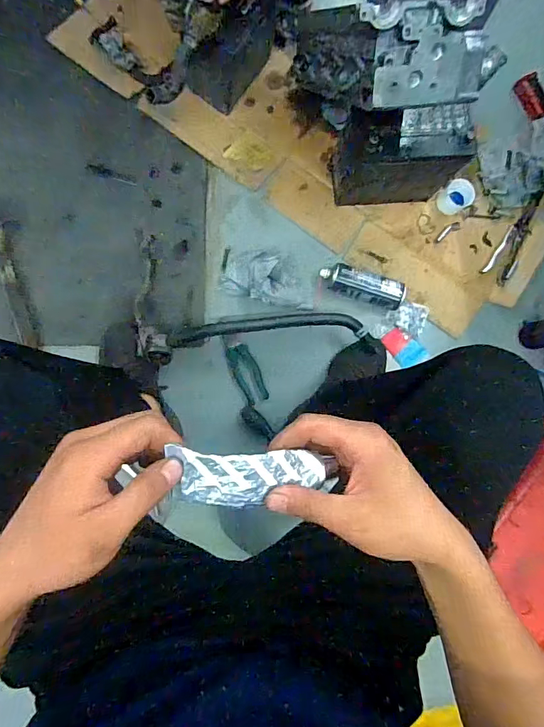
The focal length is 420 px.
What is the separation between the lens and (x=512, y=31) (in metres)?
1.435

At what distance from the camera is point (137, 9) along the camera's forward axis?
95.3cm

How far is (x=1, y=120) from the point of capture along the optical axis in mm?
970

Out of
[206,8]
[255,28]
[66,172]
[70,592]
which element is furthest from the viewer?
[66,172]

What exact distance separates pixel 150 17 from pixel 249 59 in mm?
283

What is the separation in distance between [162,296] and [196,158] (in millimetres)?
340

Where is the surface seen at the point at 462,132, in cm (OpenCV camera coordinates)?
(35.9, -43.6, 78.5)

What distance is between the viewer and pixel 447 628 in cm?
33.6

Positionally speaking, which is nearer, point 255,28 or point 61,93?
point 255,28

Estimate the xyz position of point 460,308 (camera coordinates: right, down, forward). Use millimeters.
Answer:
(441, -129, 986)

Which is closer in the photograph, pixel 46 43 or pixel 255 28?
pixel 255 28

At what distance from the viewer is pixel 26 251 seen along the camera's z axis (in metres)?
0.884

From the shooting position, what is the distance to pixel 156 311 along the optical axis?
87.5cm

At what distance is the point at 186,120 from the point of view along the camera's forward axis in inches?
37.31

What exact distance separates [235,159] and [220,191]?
0.083 metres

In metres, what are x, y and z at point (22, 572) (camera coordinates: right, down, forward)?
(-0.154, 0.128, 0.260)

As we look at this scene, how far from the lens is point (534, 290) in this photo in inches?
39.05

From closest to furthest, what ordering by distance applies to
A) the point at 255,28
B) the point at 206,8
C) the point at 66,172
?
the point at 206,8 → the point at 255,28 → the point at 66,172

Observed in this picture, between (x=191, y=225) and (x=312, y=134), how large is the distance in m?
0.366

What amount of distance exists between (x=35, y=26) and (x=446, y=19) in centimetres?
89.5

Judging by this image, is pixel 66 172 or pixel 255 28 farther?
pixel 66 172

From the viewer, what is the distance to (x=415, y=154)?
0.819 meters

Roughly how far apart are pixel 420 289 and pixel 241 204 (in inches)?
18.00
